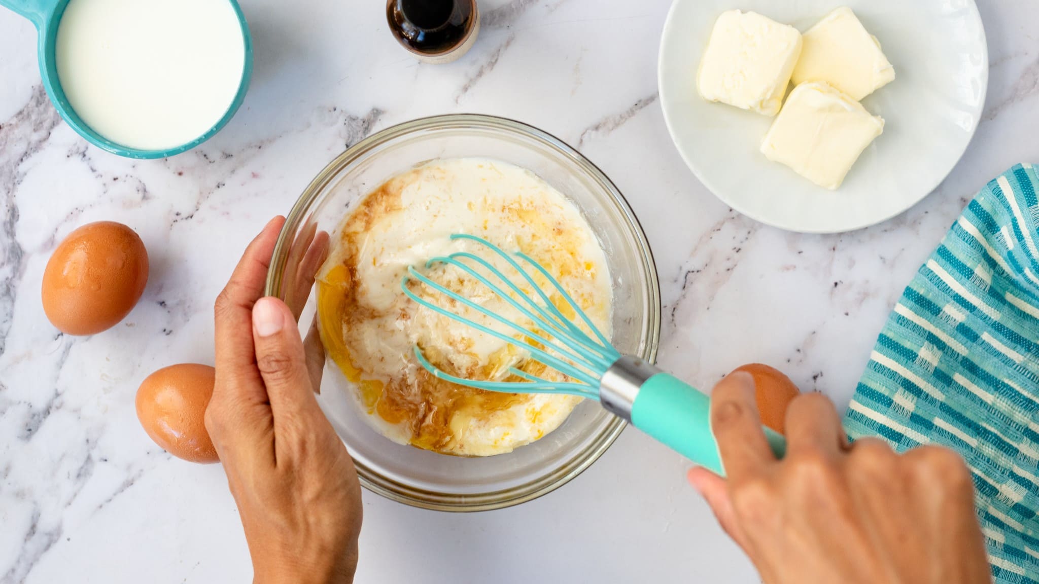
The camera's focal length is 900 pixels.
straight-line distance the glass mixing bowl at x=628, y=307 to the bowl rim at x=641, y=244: 4.2 centimeters
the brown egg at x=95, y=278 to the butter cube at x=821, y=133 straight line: 34.8 centimeters
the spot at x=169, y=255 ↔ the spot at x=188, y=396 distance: 8.0 centimeters
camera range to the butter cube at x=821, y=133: 41.8 centimeters
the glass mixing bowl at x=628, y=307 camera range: 43.6 centimeters
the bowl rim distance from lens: 40.6 centimeters
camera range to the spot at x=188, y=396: 42.1 centimeters
